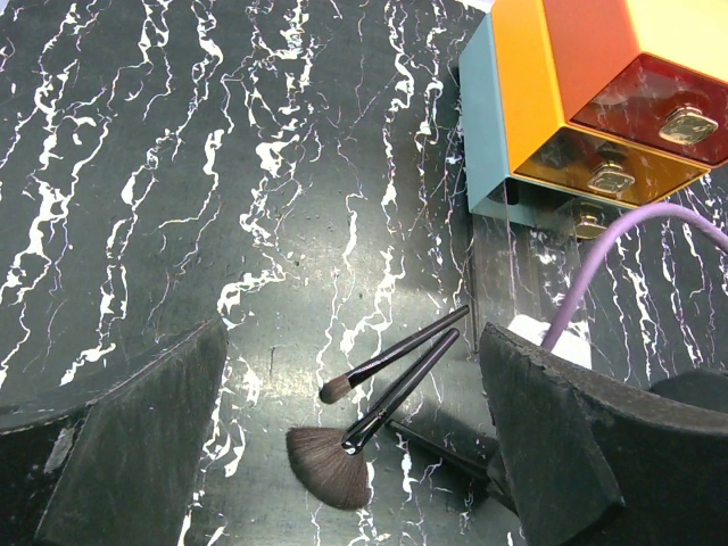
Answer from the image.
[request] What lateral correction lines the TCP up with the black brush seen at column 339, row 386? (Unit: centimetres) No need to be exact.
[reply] left: 1
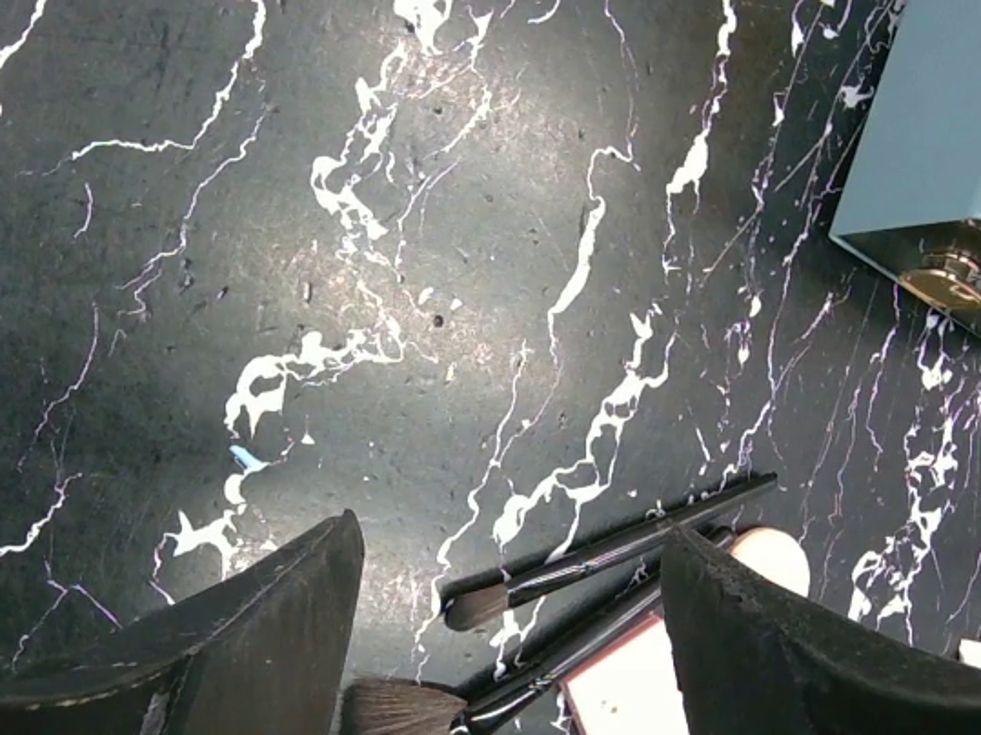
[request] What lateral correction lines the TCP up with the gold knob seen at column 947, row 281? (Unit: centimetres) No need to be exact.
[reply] right: 19
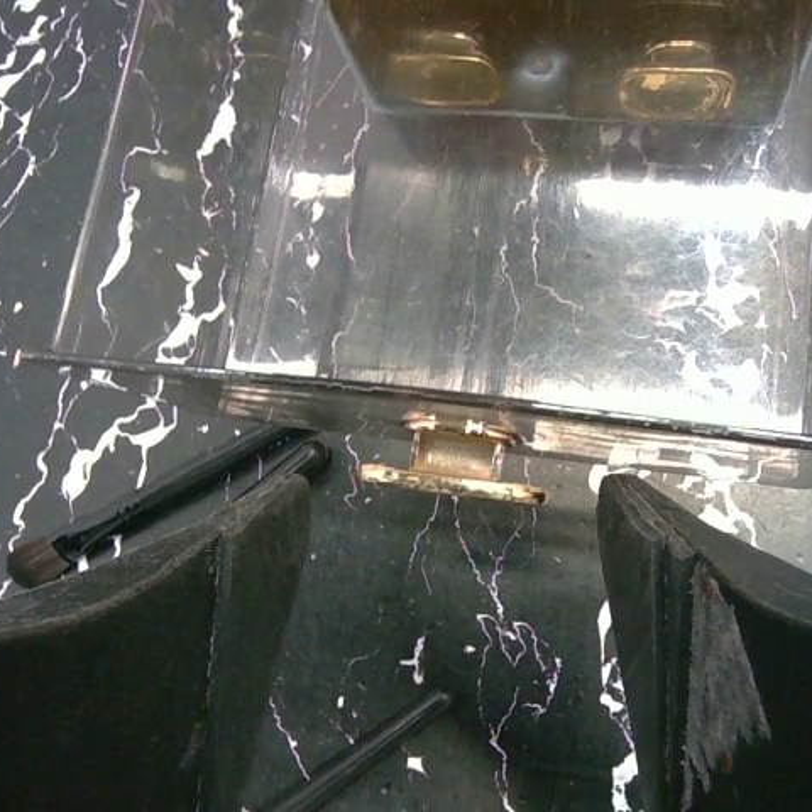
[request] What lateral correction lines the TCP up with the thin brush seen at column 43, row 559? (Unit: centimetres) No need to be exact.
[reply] left: 17
